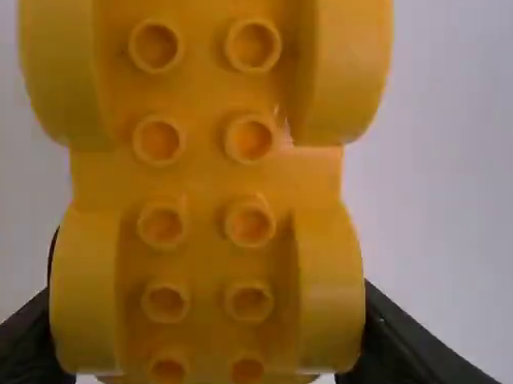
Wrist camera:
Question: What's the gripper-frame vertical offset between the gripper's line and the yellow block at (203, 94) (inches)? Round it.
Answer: 2 in up.

